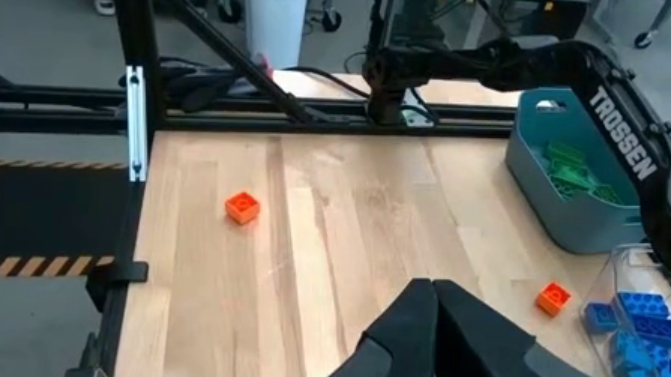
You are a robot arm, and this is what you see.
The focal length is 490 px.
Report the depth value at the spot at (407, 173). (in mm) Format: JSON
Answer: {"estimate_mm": 755}
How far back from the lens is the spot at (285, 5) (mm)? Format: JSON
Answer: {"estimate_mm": 2138}
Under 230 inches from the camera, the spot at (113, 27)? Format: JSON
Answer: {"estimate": true}
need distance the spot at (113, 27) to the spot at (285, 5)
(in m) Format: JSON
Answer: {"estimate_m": 0.95}
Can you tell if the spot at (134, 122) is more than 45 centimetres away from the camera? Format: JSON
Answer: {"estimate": true}
